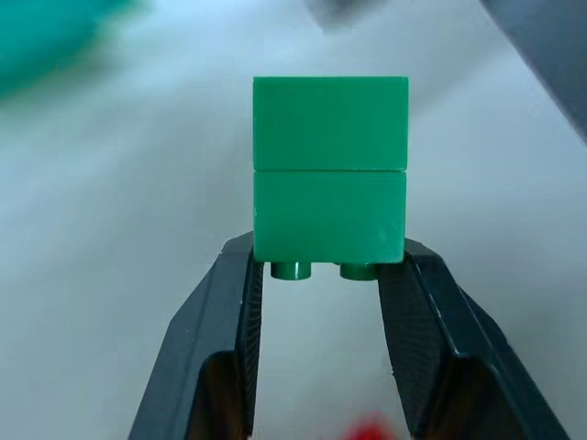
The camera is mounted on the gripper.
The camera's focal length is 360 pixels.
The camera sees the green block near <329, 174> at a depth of 3.1 in.
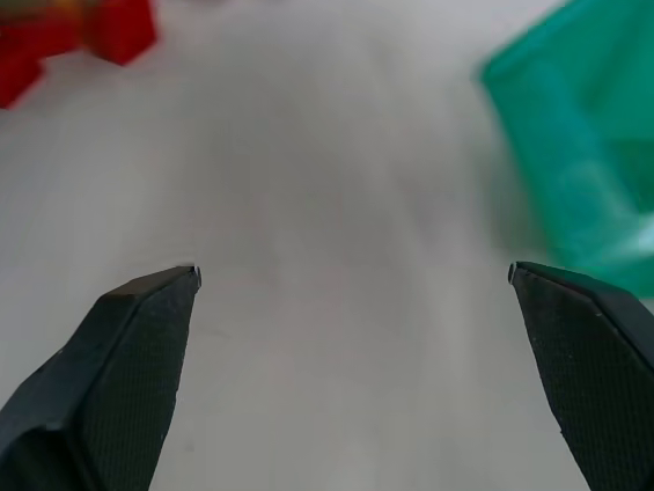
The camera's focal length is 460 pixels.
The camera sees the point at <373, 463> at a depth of 5.1 in.
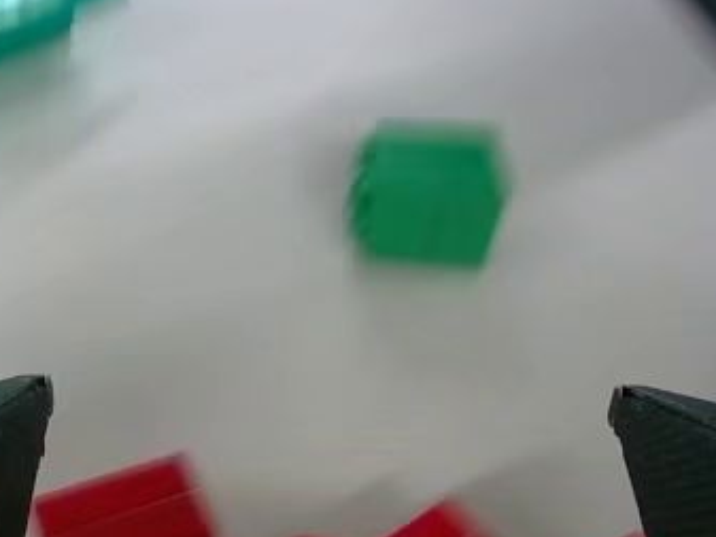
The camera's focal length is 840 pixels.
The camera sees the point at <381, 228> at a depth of 9.6 in.
